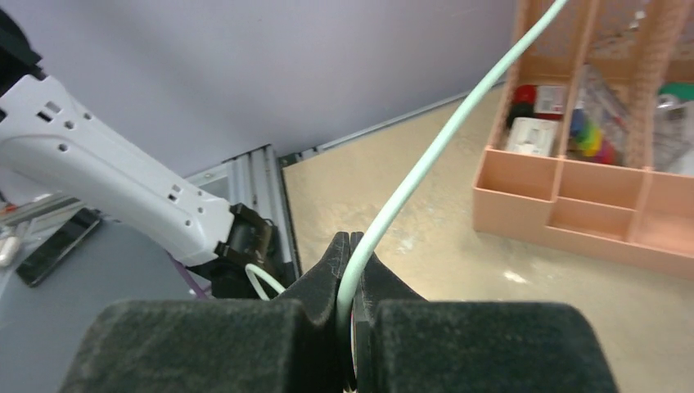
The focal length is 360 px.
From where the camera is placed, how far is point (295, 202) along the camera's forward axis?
577mm

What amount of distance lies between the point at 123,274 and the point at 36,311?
0.492 ft

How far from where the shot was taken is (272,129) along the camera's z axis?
2.140ft

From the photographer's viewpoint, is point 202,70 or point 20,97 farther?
point 202,70

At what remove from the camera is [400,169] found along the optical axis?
0.565m

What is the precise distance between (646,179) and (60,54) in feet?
2.402

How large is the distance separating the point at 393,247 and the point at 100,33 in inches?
19.26

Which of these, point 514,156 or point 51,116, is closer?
point 51,116

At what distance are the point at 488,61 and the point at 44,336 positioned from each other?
2.823ft

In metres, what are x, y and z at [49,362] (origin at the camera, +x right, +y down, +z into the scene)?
(-0.431, 0.226, 0.498)

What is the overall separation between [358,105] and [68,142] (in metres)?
0.473

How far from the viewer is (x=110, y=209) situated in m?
0.298

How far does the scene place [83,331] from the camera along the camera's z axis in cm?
51.6

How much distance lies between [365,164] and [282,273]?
0.224 meters

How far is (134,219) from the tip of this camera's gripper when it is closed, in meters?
0.248

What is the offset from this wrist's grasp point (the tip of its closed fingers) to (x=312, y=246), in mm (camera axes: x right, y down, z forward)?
(-58, 49, 367)

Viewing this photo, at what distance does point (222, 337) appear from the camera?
0.106ft

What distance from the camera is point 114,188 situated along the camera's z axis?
0.282 metres

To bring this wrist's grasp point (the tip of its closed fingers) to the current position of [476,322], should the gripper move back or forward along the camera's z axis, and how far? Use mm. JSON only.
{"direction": "back", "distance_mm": 116}

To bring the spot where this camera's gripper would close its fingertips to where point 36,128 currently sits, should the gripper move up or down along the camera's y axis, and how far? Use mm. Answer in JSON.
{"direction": "up", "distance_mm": 66}

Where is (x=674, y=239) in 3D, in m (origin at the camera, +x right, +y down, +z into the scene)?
(0.343, 0.040, 0.374)

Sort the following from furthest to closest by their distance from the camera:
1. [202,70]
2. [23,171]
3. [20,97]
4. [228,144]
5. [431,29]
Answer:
[228,144] → [431,29] → [202,70] → [23,171] → [20,97]

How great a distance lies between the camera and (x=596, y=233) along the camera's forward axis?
0.409 meters

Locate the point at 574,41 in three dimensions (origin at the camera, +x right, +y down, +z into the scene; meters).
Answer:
(0.332, -0.242, 0.529)

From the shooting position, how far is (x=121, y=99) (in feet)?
1.788

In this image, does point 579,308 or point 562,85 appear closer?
point 579,308

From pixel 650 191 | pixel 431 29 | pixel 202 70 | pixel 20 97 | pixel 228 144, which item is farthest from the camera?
pixel 228 144
